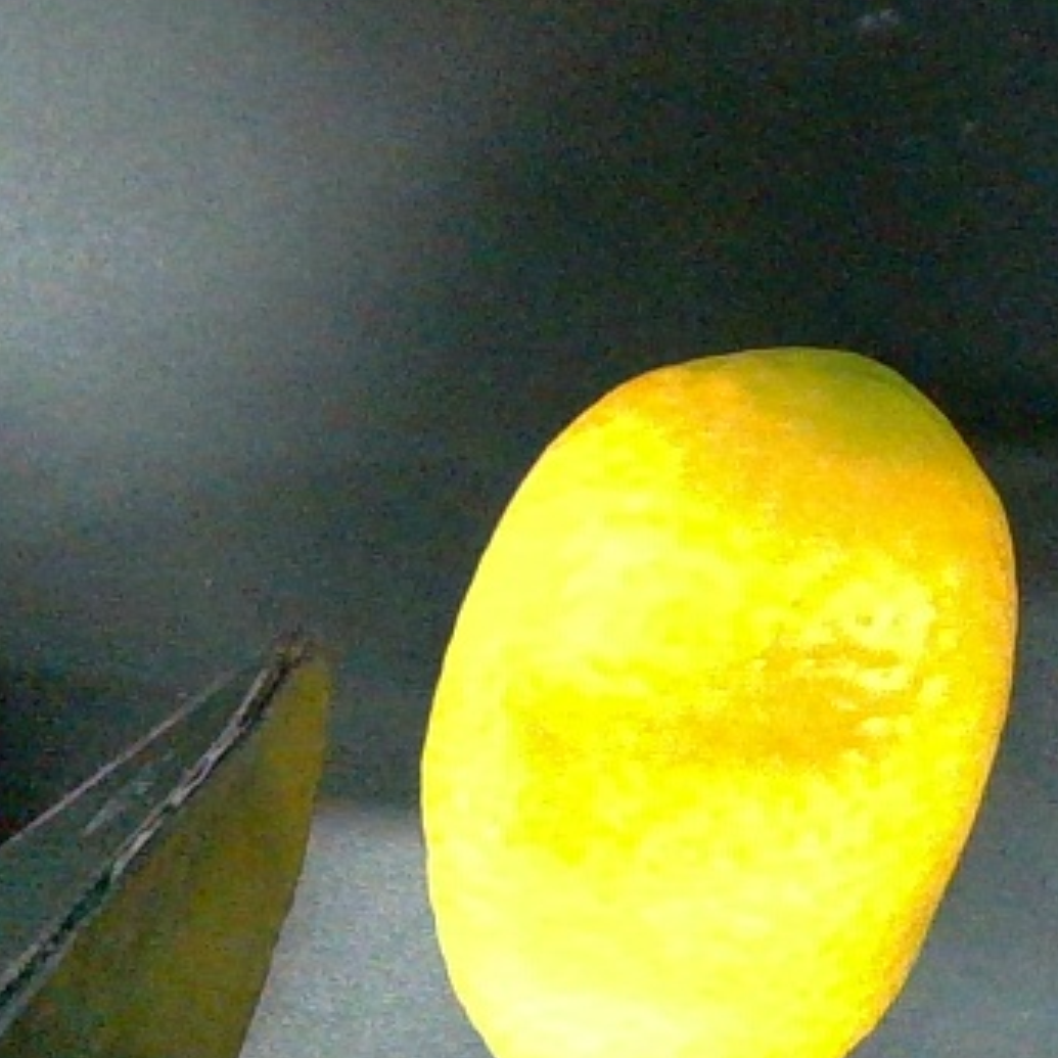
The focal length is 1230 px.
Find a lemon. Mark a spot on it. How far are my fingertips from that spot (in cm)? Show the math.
Where the fingertips would meet: at (811, 682), depth ≈ 10.0 cm
Lemon: at (722, 731), depth ≈ 10.2 cm
Forward = object depth − fingertip depth = 10.2 − 10.0 = 0.2 cm
Right of the fingertips ≈ -0.7 cm
Down from the fingertips ≈ 0.4 cm
Distance = √(forward² + right² + down²) = √(0.2² + (-0.7)² + 0.4²) = 0.8 cm
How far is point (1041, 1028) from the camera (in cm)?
14.6
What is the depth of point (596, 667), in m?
0.104
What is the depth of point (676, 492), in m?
0.106
